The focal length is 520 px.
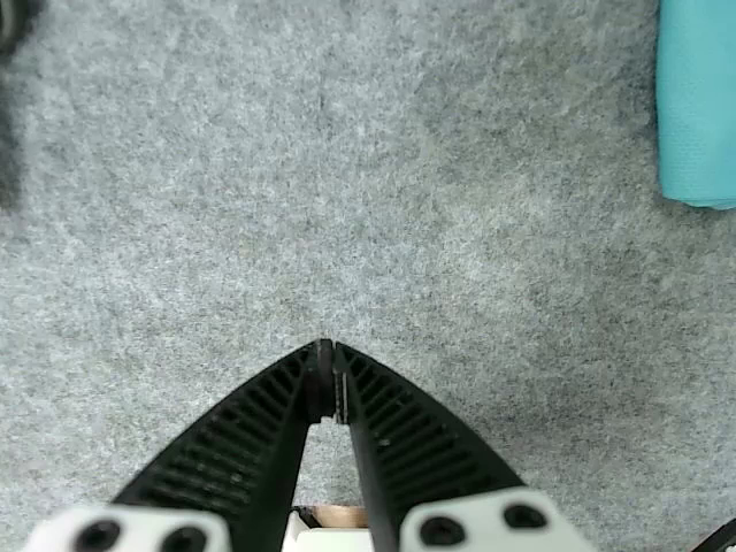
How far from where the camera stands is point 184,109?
0.550 feet

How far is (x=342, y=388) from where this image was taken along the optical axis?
0.396 feet

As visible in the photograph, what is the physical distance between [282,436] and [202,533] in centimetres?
2.7

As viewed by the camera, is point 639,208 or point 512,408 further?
point 512,408

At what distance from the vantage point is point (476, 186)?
0.177 meters

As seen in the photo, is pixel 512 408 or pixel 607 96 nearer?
pixel 607 96

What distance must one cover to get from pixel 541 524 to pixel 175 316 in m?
0.158

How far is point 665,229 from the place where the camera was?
0.601 ft

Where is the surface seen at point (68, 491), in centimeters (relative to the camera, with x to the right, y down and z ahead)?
(-13.2, 10.2, 24.1)

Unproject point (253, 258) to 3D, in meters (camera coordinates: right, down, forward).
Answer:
(-0.036, -0.005, 0.189)

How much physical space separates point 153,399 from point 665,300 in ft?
0.670

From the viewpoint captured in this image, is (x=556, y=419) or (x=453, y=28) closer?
(x=453, y=28)

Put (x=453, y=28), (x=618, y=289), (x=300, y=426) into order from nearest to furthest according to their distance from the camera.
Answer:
1. (x=300, y=426)
2. (x=453, y=28)
3. (x=618, y=289)

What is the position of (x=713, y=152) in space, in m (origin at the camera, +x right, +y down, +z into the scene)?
(0.102, -0.034, 0.148)

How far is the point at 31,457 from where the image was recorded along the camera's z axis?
23.3cm

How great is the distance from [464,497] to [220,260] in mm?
134

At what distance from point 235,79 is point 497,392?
0.153 meters

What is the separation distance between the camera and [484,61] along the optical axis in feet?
0.526

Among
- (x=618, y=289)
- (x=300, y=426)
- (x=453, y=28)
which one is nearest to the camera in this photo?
(x=300, y=426)

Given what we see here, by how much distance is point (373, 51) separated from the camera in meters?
0.159

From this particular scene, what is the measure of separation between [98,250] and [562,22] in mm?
171

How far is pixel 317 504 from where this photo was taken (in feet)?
0.788

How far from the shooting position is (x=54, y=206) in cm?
18.3
